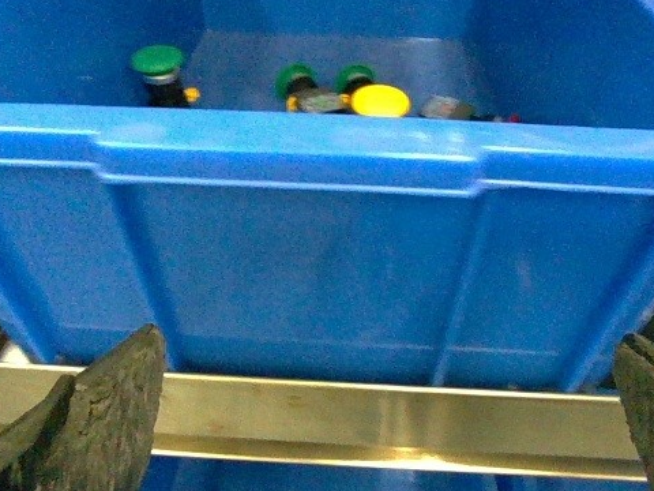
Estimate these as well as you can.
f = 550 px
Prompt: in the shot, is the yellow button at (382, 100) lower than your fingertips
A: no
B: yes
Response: A

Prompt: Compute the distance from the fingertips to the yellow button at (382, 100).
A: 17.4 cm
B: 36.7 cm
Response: B

